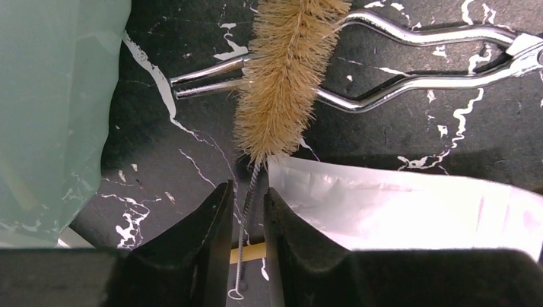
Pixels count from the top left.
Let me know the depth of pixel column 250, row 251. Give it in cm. Roughly 17.4cm.
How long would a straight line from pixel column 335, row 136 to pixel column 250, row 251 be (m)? Roughly 0.080m.
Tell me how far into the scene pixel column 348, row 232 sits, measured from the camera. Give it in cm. Roughly 14.6cm.
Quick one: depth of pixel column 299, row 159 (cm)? Roughly 14.1cm.
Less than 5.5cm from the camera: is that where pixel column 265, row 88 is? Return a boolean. False
